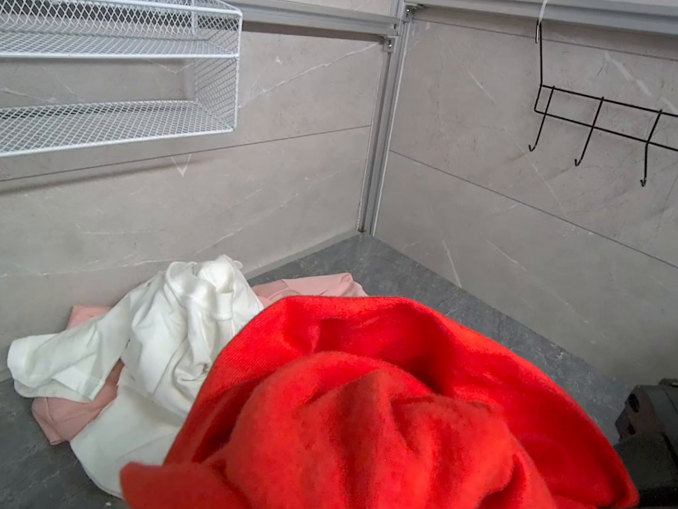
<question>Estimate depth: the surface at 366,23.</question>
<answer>around 69.9 cm</answer>
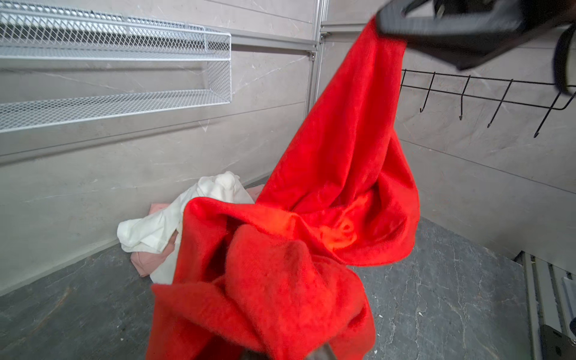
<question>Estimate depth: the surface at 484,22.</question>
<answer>around 11.1 cm</answer>
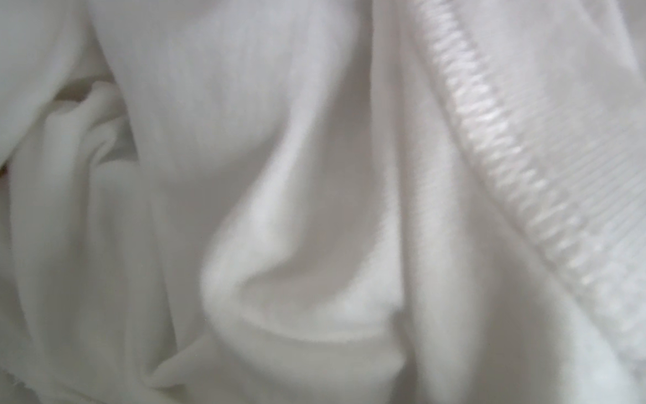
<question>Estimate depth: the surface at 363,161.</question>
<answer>around 6.1 cm</answer>
